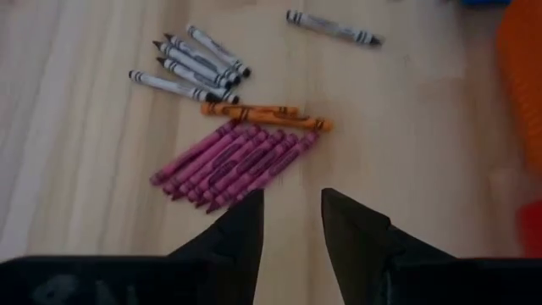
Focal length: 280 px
**Question:** Which way to the outermost magenta crayon at 187,157 from the tool tip, left or right?
**Answer:** Hmm, left.

**Question:** Relative to my gripper, is the orange-brown crayon at 240,113 on the left or the right?
**Answer:** Left, I think.

**Question:** The orange-brown crayon at 240,113: how far in front of the fingers, along the direction the hand points? (in inches) No need to be exact.
**Answer:** About 5 in along the axis.

**Question:** Would the outermost magenta crayon at 187,157 remain out ahead of the end effector after it moves 10 in forward? True or false?
**Answer:** False

